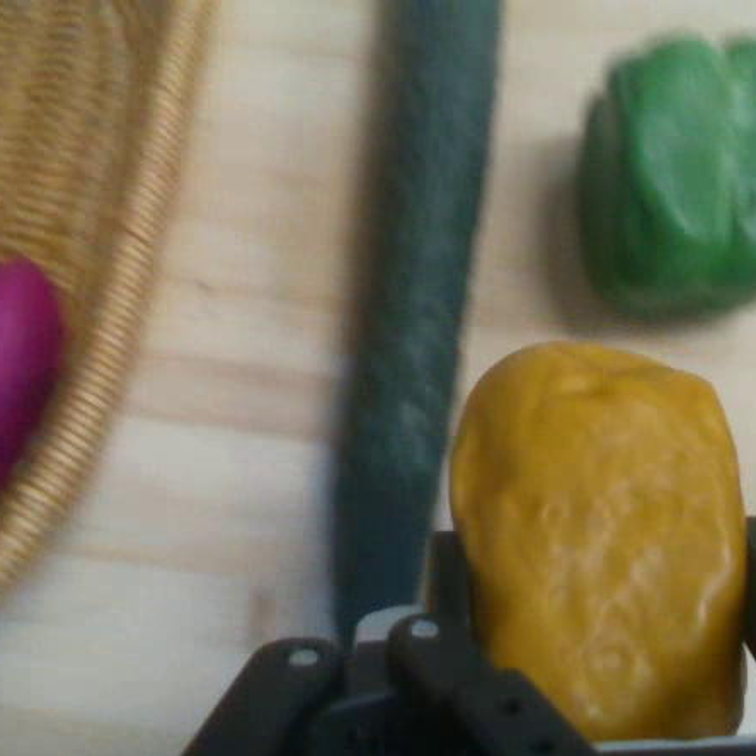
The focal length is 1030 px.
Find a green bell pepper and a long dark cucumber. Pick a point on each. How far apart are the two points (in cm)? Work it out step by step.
Green bell pepper: pixel (697, 162), depth ~ 29.9 cm
Long dark cucumber: pixel (390, 450), depth ~ 31.2 cm
Offset in the image plane ~ 12.2 cm
Depth offset = 31.2 - 29.9 = 1.3 cm
Straight-line distance = sqrt(offset in the image plane**2 + depth offset**2) = sqrt(12.2**2 + 1.3**2) = 12.3 cm
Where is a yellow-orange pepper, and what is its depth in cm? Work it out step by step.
Pixel: (600, 515)
Opposite edges: (463, 541), (743, 541)
Size in pixels = 743 - 463 = 280 px
True size ~ 4.3 cm
Depth = focal length * true size / size in pixels = 1030 * 4.3 / 280 = 15.8 cm
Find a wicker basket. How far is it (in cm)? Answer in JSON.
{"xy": [28, 120], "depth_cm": 36.6}
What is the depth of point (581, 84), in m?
0.374
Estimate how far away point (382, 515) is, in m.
0.309
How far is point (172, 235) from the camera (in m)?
0.358
